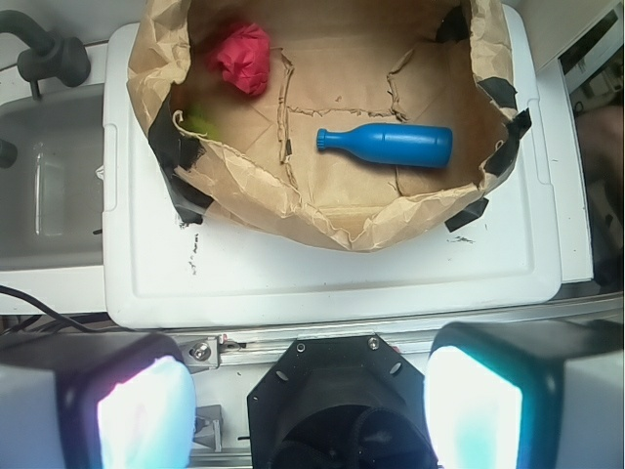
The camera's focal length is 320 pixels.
Out of the sink at (48, 175) and the blue bottle at (389, 144), closest to the camera is the blue bottle.
The depth of the white board at (322, 282) is 281 mm.
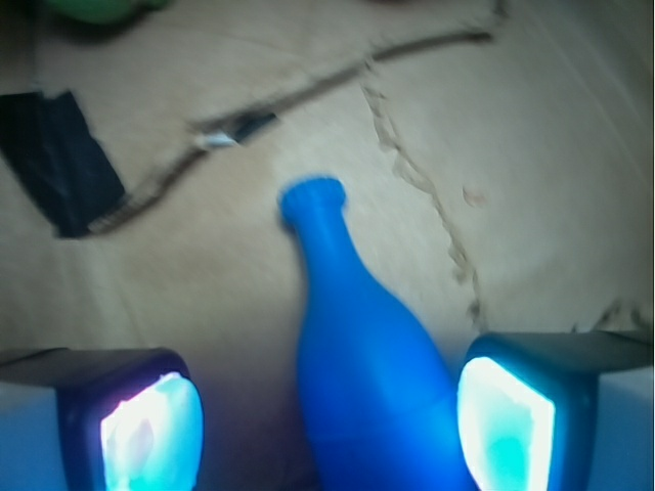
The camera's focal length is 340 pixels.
Out of the smooth bright blue plastic bottle at (362, 372) and the spot at pixel (116, 90), closest to the camera is the smooth bright blue plastic bottle at (362, 372).
The depth of the spot at pixel (337, 113) is 99 mm.
